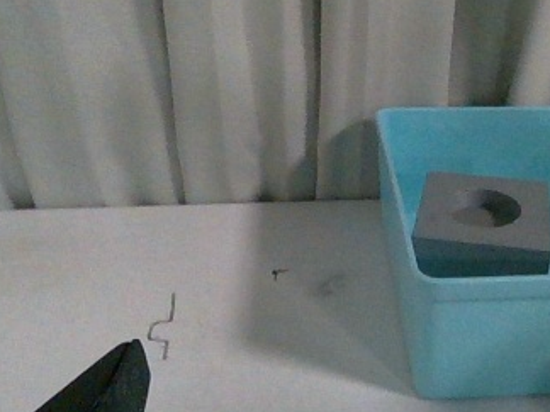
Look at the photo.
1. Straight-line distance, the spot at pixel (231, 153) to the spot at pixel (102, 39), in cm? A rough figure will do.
14
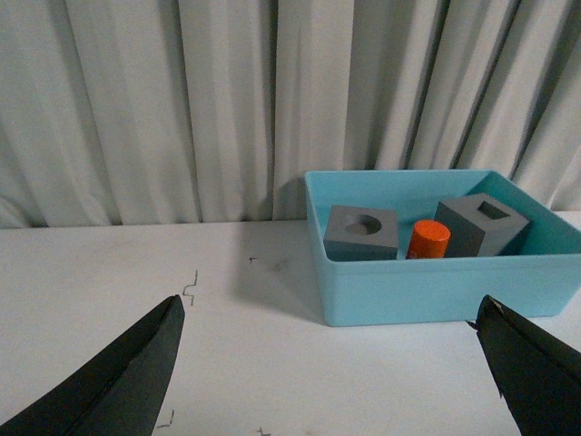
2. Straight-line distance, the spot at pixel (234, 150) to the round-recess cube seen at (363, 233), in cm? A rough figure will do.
24
